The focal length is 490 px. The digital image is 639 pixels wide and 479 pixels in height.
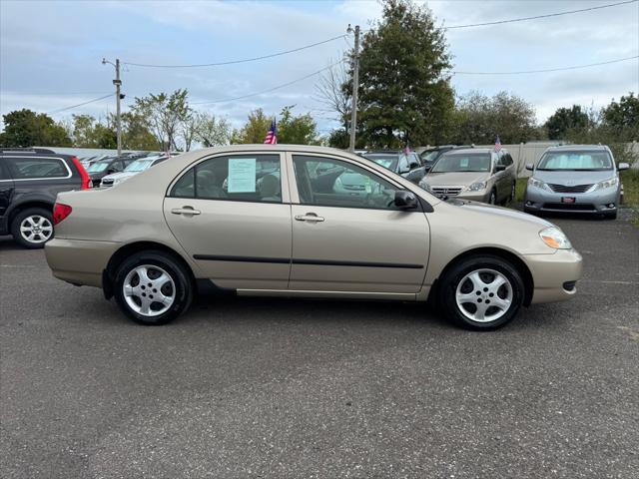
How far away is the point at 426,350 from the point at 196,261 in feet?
6.78

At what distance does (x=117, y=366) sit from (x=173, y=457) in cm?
131

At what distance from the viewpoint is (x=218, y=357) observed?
12.2 ft

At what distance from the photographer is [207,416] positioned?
9.46ft

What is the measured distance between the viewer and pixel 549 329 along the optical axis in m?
4.29

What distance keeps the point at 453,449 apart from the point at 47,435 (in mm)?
2210

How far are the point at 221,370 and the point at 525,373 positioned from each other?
7.06 ft

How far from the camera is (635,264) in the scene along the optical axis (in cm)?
680

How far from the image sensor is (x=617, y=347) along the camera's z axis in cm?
389

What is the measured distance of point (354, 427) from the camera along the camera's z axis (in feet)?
9.05

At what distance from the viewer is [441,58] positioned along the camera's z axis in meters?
26.6

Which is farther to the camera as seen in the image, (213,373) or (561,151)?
(561,151)

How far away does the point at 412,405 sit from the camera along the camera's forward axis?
2.99m

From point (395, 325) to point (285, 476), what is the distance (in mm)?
2207

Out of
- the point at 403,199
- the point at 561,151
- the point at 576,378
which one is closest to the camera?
the point at 576,378

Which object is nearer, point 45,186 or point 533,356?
point 533,356

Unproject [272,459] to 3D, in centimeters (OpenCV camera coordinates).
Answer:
(-24, 112, 248)

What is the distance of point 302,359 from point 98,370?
4.80 feet

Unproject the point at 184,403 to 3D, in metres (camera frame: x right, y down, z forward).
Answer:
(-0.84, 1.02, 3.04)

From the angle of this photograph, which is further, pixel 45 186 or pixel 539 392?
pixel 45 186

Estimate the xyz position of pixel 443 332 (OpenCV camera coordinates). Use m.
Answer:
(1.06, 0.80, 4.19)

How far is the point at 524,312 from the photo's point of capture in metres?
4.72

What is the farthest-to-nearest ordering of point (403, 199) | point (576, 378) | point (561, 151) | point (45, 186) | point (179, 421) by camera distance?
1. point (561, 151)
2. point (45, 186)
3. point (403, 199)
4. point (576, 378)
5. point (179, 421)
